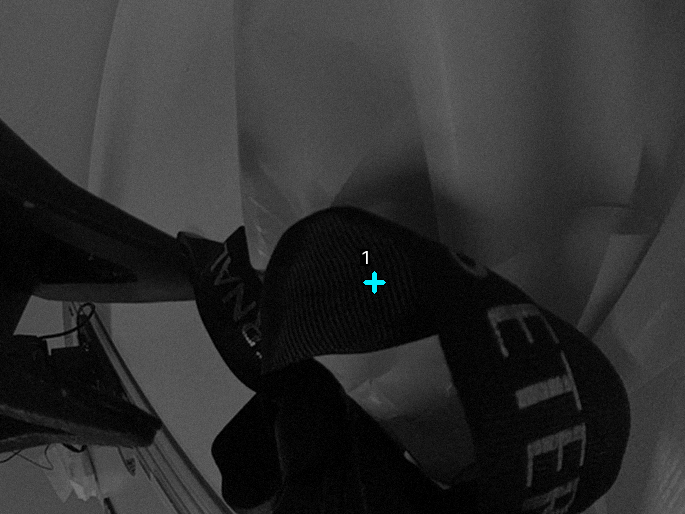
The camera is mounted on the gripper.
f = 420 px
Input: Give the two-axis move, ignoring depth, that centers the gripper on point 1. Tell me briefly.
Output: 0.3 cm to the right and 4.8 cm up, then it's aligned.
